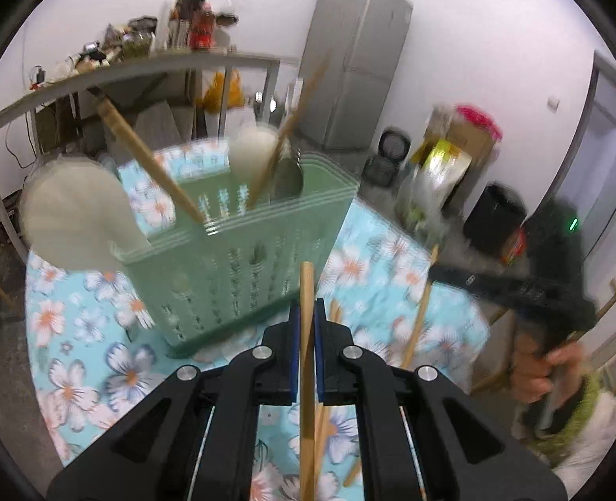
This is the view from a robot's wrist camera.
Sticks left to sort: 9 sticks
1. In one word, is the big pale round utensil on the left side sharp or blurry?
Blurry
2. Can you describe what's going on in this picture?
A black gripper is held near a wooden stick over a table with a floral blue cloth and a green basket of utensils, while a hand holds another black device on the right.
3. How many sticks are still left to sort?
9 sticks
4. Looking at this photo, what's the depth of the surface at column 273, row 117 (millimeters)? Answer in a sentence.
In this image, the depth of the surface at column 273, row 117 is roughly 1727 millimetres.
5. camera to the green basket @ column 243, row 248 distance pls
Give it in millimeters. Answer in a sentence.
Relative to the camera, the green basket @ column 243, row 248 sits at a depth of 157 millimetres.
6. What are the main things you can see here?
Green basket, wooden sticks, utensils, floral tablecloth, black gripper, hand, grey cabinet
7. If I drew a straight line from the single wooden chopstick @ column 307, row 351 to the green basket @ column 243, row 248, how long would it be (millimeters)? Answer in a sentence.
The segment joining the single wooden chopstick @ column 307, row 351 and the green basket @ column 243, row 248 has a length of 83 millimetres.
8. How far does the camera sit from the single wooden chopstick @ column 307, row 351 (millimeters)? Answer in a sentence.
From the viewpoint of this photo, the single wooden chopstick @ column 307, row 351 is 102 millimetres away.
